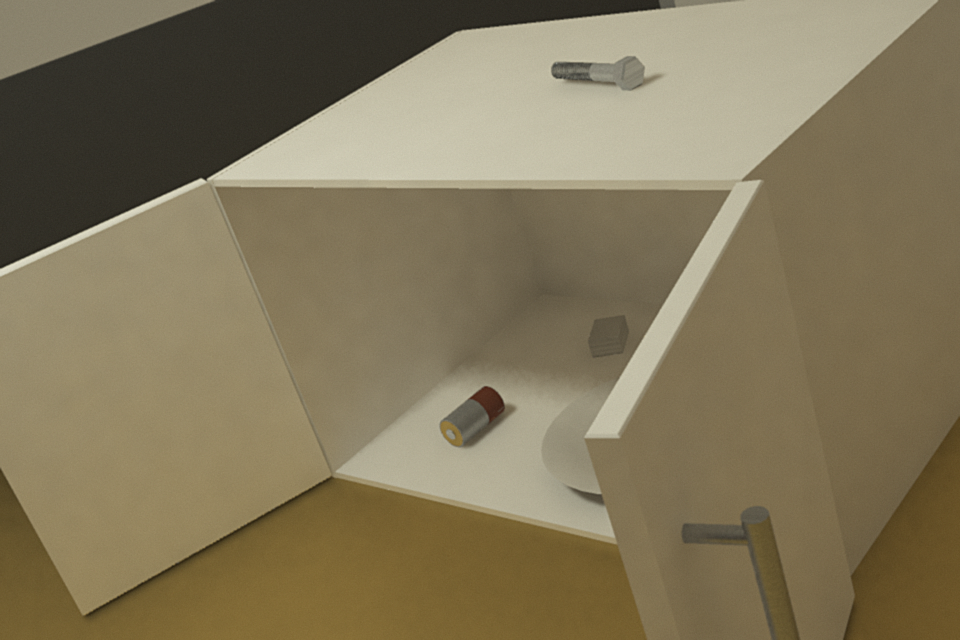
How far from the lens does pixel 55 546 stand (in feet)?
3.01

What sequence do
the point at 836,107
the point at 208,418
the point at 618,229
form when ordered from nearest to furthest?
the point at 836,107
the point at 208,418
the point at 618,229

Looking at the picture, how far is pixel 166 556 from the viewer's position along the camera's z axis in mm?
962

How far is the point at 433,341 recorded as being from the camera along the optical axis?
1.08 m

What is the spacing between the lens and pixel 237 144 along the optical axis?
148.9 cm

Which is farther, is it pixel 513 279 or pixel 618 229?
pixel 513 279

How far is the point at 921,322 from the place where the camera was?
78.4cm

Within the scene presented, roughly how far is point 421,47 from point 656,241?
22.32 inches

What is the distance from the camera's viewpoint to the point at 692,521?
502 mm

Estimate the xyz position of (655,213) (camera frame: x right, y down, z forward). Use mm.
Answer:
(146, -89, 1051)

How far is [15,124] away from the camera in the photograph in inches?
55.31

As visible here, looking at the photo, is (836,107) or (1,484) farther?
(1,484)

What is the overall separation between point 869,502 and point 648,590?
317 millimetres

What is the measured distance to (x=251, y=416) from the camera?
0.97 meters

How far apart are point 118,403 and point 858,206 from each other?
0.53m

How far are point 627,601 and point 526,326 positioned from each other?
40.4 centimetres

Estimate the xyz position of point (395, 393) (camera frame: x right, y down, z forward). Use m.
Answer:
(-0.071, 0.062, 1.055)
